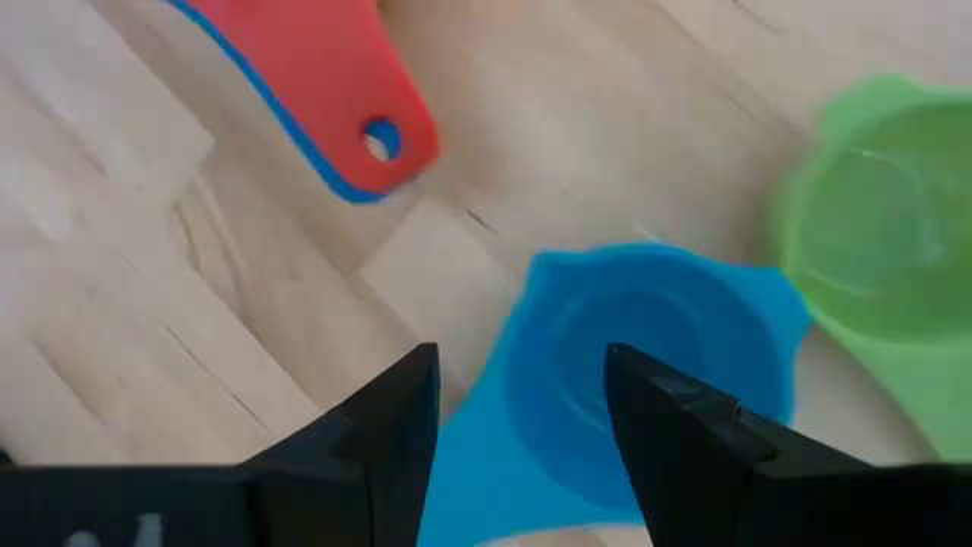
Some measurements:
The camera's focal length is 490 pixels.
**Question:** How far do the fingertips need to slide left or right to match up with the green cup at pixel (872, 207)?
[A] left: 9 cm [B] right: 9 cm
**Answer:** B

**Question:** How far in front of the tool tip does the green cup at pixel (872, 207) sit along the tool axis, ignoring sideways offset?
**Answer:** 3 cm

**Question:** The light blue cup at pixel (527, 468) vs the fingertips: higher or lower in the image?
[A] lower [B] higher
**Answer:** A

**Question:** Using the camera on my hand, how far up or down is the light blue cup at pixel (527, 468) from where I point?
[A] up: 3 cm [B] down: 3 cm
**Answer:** B

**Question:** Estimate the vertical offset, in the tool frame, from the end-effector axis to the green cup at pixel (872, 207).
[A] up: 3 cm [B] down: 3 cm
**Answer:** A

